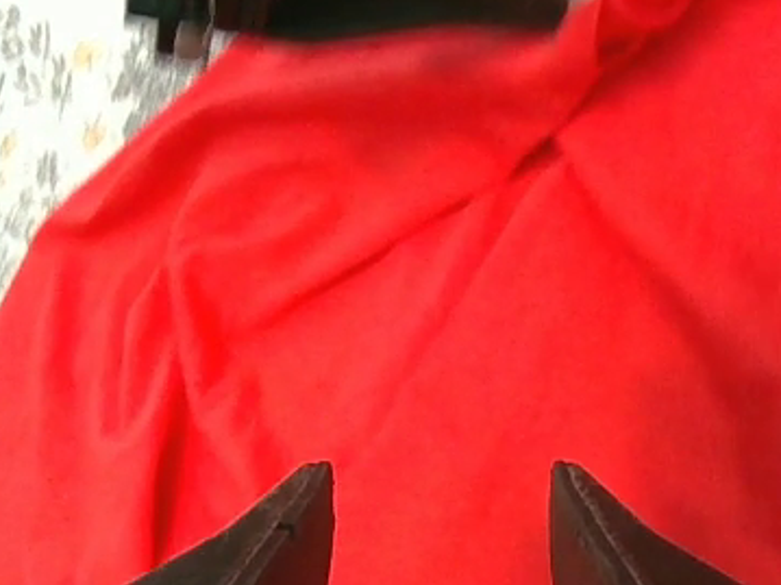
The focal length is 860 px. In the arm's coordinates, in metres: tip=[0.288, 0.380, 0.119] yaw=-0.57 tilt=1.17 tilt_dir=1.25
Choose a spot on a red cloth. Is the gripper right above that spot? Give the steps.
Red cloth: at (773, 244)
Going straight down, the gripper lands at: (622, 514)
Gap right in the image ≈ 0.044 m
Gap up in the image ≈ 0.066 m
Image right, in the arm's axes = (cos(yaw), sin(yaw)) = (cos(-0.57), sin(-0.57)) = (0.842, -0.540)
Image up, in the arm's axes = (-sin(yaw), cos(yaw)) = (0.540, 0.842)
Move = gap right · image right + gap up · image up = 0.044 · (0.842, -0.540) + 0.066 · (0.540, 0.842) = (0.073, 0.032) m
Goal = tip + move = (0.288, 0.380) + (0.073, 0.032) = (0.361, 0.412) m
Length of the move = √(0.073² + 0.032²) = 0.080 m
Lined up (within 0.02 m)? 0.080 ≥ 0.02, so no
